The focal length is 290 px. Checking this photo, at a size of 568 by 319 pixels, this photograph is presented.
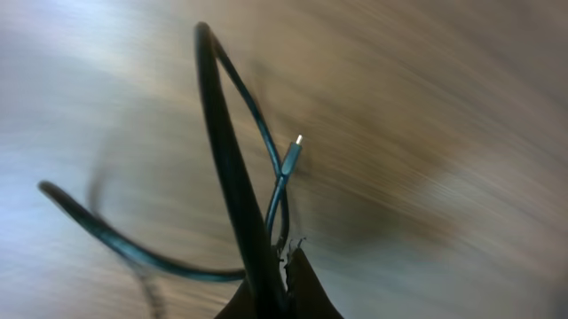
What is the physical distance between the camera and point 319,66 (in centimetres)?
21.3

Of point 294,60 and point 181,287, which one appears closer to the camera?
point 294,60

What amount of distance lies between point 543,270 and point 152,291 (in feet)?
1.336

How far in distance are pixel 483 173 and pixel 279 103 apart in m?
0.204

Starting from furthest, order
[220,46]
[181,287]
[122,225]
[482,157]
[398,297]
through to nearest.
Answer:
[398,297] > [482,157] > [181,287] > [122,225] > [220,46]

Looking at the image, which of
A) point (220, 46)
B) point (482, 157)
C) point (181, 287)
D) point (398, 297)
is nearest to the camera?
point (220, 46)

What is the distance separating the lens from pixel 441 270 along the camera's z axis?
290mm

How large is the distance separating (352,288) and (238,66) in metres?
0.225

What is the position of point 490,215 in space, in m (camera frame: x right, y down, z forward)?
(0.204, 0.055, 0.282)

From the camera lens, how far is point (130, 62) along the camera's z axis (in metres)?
0.189

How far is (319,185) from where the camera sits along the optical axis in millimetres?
239

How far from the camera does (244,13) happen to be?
194 mm

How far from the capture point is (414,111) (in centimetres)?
23.7

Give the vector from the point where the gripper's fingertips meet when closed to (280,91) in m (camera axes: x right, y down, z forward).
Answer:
(-0.002, -0.084, 0.117)

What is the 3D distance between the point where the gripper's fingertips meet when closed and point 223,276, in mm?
170

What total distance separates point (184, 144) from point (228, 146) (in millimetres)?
148

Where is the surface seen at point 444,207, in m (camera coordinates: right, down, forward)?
(0.150, 0.045, 0.269)

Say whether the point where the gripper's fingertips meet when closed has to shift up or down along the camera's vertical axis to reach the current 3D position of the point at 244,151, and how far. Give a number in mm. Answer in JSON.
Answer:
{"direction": "up", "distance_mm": 41}

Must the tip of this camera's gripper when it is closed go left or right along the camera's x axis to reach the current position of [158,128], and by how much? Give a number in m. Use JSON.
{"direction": "left", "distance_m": 0.089}

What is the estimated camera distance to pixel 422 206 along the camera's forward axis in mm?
264

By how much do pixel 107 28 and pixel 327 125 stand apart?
0.535ft

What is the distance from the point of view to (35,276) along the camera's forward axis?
21.6cm

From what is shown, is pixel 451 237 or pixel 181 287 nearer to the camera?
pixel 181 287

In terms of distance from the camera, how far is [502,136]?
0.852 feet

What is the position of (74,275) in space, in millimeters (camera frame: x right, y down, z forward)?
(-163, 90, 222)

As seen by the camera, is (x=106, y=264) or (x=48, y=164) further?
(x=106, y=264)

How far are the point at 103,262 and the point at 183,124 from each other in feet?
0.418
